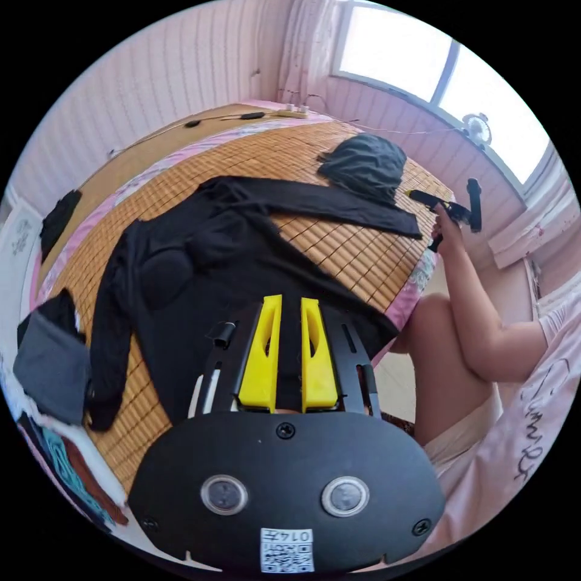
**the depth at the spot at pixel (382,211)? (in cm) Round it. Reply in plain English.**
Along the camera's viewing axis, the spot at pixel (382,211) is 38 centimetres out.

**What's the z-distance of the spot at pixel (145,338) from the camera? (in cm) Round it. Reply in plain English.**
The estimated depth of the spot at pixel (145,338) from the camera is 22 centimetres.

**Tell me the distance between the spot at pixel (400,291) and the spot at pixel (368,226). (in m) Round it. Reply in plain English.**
Between the spot at pixel (400,291) and the spot at pixel (368,226), the distance is 0.16 metres.

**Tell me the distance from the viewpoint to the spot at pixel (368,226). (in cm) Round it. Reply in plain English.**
The range from the camera to the spot at pixel (368,226) is 36 centimetres.

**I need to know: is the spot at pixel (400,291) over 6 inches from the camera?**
Yes.

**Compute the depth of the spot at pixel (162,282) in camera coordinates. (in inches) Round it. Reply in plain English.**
In camera coordinates, the spot at pixel (162,282) has a depth of 10 inches.

